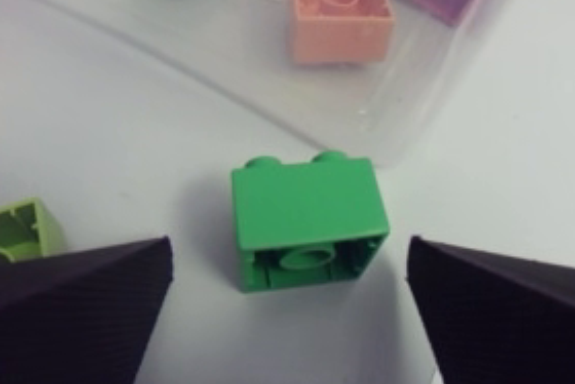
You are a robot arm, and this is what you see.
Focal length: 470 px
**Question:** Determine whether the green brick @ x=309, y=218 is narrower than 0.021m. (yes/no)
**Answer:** No.

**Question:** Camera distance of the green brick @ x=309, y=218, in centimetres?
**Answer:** Approximately 9.4cm.

